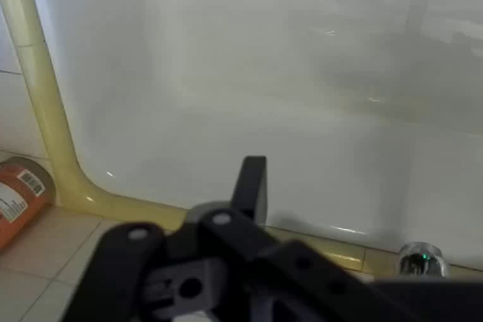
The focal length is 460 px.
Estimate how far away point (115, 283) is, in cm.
9.1
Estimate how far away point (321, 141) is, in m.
0.606
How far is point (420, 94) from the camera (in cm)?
57.7
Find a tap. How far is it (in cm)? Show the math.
Pixel: (422, 259)
Edge pixels: (399, 259), (443, 259)
Size in pixels = 443 - 399 = 44 px
True size ≈ 2.1 cm
Distance from the camera = focal length × true size / size in pixels = 460 × 2.1 / 44 = 22.0 cm
